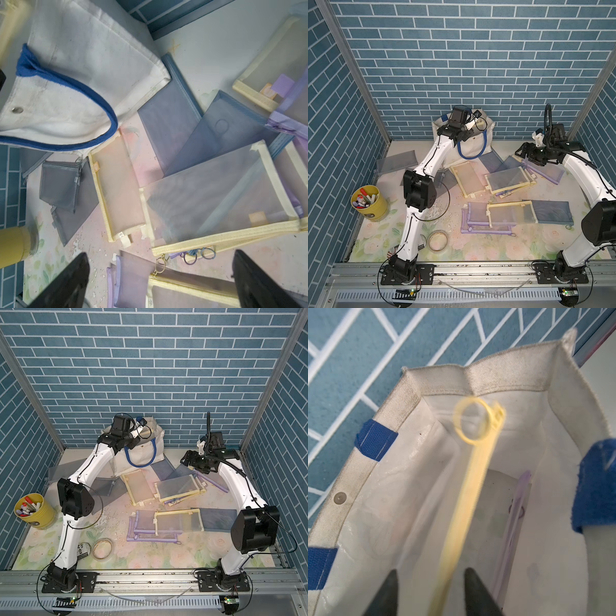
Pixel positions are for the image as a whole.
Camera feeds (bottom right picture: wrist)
Prompt: what's the real distance the spot at pixel (586,450) to the spot at pixel (410,337)
Reply in plain English.
Response: 17.8 cm or so.

Prompt: Estimate how far from the lens the spot at pixel (586,450) is. Reply in plain English.
Response: 10.8 cm, roughly.

Prompt: does the spot at pixel (437,359) sit closer to the lens than the spot at pixel (410,337) does
Return a boolean.
Response: False

Prompt: depth of the spot at pixel (370,502)
Reply in plain English.
Response: Looks like 18.1 cm.

Prompt: which one is more distant the spot at pixel (537,390) or the spot at pixel (372,477)
Reply in plain English.
Response: It would be the spot at pixel (372,477).

